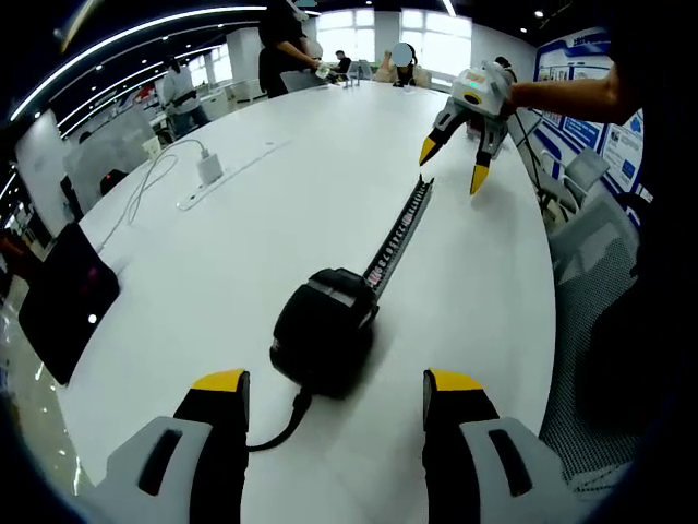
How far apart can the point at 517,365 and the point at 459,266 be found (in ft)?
0.446

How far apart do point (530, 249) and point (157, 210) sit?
0.680m

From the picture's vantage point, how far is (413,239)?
0.279 meters

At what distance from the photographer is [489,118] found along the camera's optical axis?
0.787ft

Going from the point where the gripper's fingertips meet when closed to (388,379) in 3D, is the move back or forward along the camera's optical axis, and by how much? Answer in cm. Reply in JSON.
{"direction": "forward", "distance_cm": 6.4}

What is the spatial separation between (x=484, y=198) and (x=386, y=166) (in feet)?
0.631

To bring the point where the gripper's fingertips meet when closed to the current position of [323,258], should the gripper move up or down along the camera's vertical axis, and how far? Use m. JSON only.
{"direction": "up", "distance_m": 0.068}

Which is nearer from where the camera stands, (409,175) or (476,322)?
(476,322)

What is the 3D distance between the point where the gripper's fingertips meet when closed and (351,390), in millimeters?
75

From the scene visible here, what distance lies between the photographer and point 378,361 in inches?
7.48

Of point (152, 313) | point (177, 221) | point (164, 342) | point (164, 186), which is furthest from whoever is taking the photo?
point (164, 186)

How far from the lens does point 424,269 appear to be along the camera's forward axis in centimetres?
25.1

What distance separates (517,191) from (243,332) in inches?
21.71

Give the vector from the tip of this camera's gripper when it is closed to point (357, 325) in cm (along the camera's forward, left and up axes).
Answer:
(1.6, -0.4, 2.4)

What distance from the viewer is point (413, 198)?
312 mm

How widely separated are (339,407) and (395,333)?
85 mm

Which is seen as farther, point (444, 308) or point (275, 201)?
point (275, 201)

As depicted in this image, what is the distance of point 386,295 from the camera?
9.10 inches

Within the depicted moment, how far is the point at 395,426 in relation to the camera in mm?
154

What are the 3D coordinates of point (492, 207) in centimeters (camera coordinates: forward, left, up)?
(33.0, -25.7, 10.1)

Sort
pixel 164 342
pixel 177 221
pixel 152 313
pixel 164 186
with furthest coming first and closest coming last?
pixel 164 186 > pixel 177 221 > pixel 152 313 > pixel 164 342

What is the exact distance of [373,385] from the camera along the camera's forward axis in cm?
17.7

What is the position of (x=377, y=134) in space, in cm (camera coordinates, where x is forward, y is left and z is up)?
(51.7, -8.8, 33.6)

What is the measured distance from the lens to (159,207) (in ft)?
1.158

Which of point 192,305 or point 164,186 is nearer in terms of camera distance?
point 192,305

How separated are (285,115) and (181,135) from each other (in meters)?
2.581

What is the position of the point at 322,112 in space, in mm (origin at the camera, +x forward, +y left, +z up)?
(681, 74, 539)
